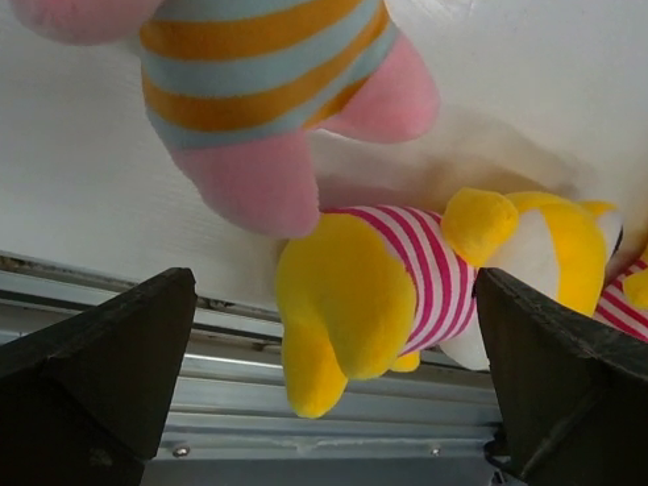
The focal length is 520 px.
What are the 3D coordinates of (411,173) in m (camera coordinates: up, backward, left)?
(0.036, -0.261, -0.045)

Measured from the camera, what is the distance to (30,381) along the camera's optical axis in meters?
0.080

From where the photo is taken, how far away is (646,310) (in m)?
0.344

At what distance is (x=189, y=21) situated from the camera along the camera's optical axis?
11.6 centimetres

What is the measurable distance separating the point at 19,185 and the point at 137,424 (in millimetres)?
123

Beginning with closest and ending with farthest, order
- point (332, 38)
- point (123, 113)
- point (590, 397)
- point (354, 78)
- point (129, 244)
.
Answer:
1. point (590, 397)
2. point (332, 38)
3. point (354, 78)
4. point (123, 113)
5. point (129, 244)

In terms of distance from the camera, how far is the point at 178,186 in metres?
0.219

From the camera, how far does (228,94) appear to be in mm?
128

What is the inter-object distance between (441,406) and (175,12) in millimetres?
388

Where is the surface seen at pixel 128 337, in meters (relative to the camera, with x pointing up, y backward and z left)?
(-0.020, -0.111, 0.041)

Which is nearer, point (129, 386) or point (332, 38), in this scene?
point (129, 386)

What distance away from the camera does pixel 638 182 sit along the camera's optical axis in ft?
1.106

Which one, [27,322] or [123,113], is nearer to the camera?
[123,113]

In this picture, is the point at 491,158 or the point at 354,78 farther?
the point at 491,158

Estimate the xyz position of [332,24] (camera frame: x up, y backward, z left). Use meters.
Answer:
(0.058, -0.134, -0.002)

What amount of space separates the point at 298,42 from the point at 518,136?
0.594ft

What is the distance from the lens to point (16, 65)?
0.561ft

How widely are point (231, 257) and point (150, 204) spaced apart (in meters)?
0.049

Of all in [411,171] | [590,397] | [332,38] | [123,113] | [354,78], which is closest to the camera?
[590,397]

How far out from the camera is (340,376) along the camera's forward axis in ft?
0.757

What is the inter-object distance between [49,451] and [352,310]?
12.7 cm

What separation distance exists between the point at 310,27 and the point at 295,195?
4.5 cm

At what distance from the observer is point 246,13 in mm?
117
